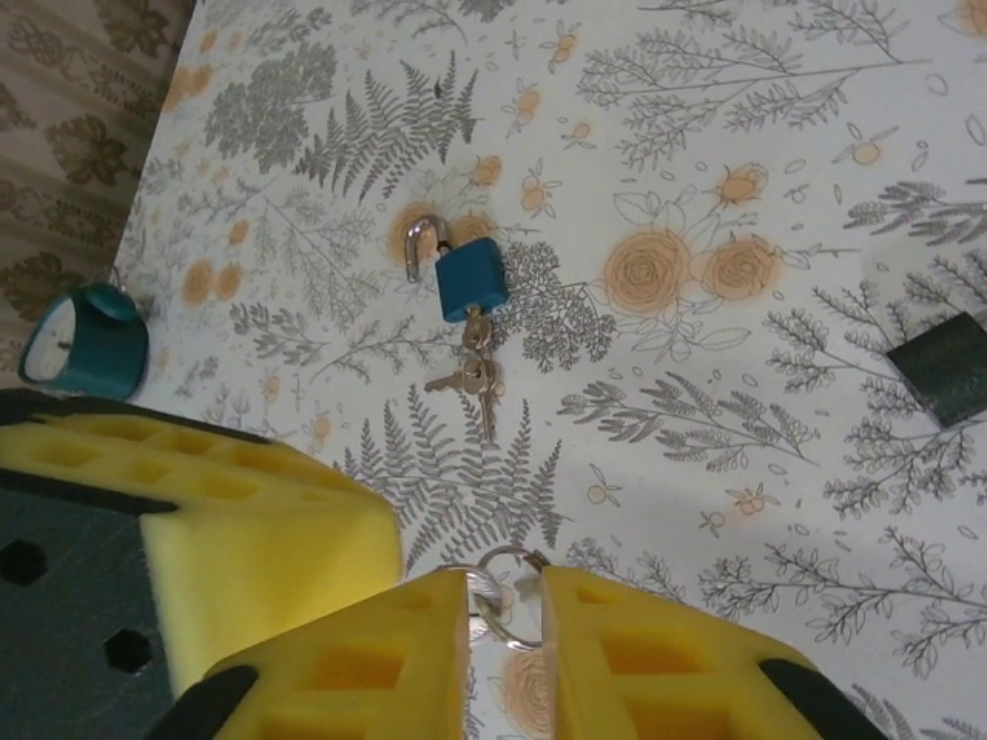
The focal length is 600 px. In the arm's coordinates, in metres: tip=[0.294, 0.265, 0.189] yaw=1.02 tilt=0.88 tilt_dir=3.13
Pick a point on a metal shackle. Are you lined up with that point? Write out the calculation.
Metal shackle: at (412, 247)
Going straight down, the gripper lands at: (735, 564)
Error right in the image ≈ -0.157 m
Error up in the image ≈ 0.177 m
Image right, in the arm's axes = (cos(yaw), sin(yaw)) = (cos(1.02), sin(1.02)) = (0.523, 0.852)
Image up, in the arm's axes = (-sin(yaw), cos(yaw)) = (-0.852, 0.523)
Move = error right · image right + error up · image up = -0.157 · (0.523, 0.852) + 0.177 · (-0.852, 0.523) = (-0.233, -0.041) m
New position = tip + move = (0.294, 0.265) + (-0.233, -0.041) = (0.061, 0.224) m
Distance to move = √((-0.233)² + (-0.041)²) = 0.237 m
Lined up (within 0.02 m)? 0.237 ≥ 0.02, so no
